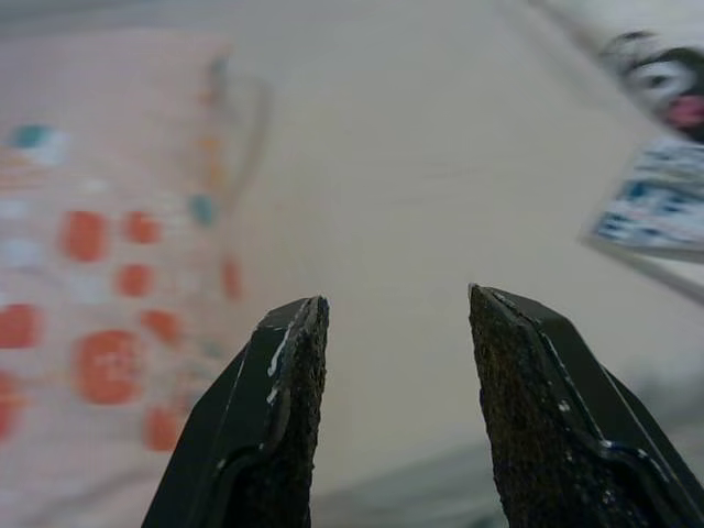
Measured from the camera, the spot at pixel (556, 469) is 2.6 in away.
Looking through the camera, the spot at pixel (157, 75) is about 16.2 in away.
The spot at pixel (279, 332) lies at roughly 3.2 in from the camera.
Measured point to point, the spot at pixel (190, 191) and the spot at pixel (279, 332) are 11.8 in apart.
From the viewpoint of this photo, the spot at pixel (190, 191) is 13.8 in away.
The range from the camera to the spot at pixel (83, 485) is 8.1 in.
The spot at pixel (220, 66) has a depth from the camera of 19.4 in.
